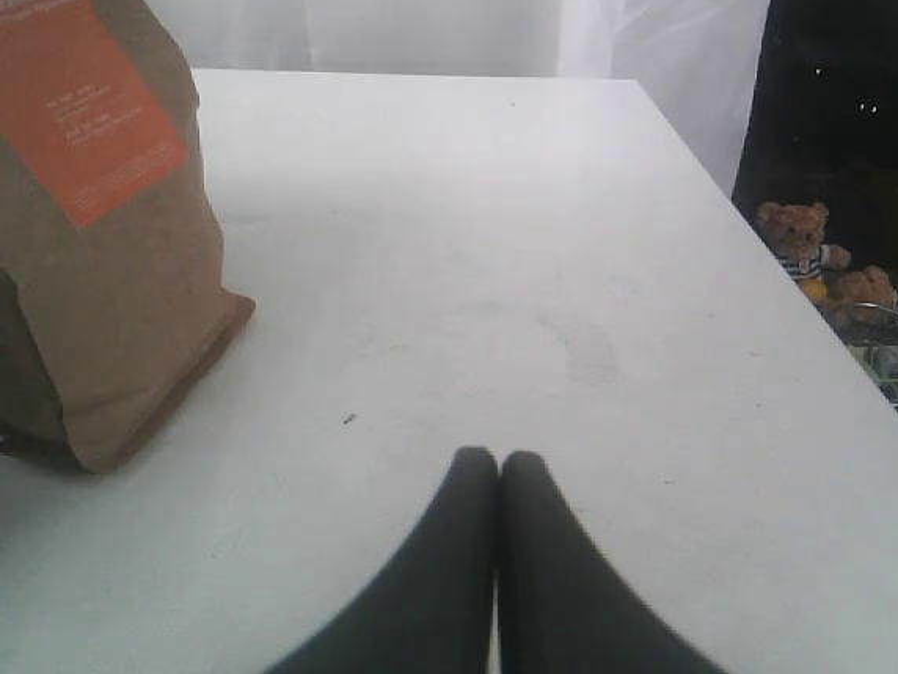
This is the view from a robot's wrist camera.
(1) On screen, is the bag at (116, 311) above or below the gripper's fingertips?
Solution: above
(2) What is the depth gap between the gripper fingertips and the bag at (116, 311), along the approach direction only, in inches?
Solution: 7 inches
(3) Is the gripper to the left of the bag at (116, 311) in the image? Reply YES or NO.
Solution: NO
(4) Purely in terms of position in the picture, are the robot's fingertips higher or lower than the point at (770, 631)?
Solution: higher
